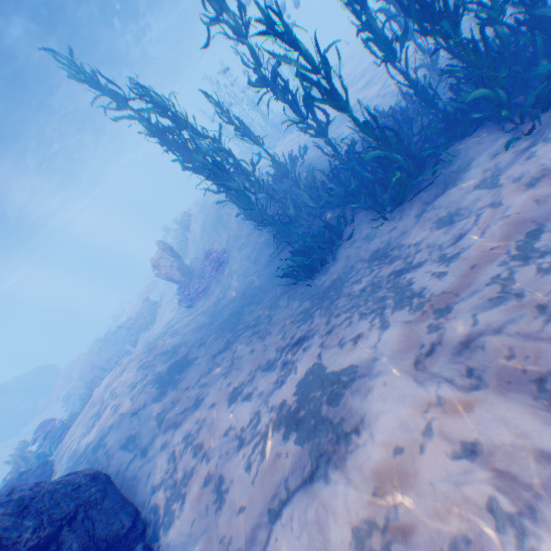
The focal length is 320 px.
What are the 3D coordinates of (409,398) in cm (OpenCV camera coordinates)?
(126, 115, 302)

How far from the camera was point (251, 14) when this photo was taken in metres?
56.3

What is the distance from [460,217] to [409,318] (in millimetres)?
2430

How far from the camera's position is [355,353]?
4.04 m

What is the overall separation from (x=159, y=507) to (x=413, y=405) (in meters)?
4.58

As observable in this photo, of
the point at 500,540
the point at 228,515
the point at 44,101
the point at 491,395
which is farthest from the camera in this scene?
the point at 44,101

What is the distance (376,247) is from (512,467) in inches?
183

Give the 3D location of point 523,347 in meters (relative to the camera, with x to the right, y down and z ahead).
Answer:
(2.14, 0.62, 2.74)

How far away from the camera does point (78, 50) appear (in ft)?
60.8

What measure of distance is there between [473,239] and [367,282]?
1.77 m

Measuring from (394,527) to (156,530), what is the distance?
408 centimetres

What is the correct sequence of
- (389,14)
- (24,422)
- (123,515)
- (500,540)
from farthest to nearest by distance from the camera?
(24,422) > (389,14) > (123,515) > (500,540)

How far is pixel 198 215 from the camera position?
21452 millimetres

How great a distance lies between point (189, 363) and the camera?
26.2ft

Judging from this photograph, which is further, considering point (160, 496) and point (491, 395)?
point (160, 496)

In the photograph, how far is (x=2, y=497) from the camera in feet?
14.6

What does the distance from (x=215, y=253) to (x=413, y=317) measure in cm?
1045

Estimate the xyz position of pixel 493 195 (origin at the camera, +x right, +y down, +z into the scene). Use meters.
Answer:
(3.48, -1.28, 5.01)

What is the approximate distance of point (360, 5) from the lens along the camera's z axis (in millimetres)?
6355

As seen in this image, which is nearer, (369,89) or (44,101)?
(369,89)

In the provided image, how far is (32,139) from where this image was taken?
70.2ft

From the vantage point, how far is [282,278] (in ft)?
29.8

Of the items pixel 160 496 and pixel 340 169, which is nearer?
pixel 160 496
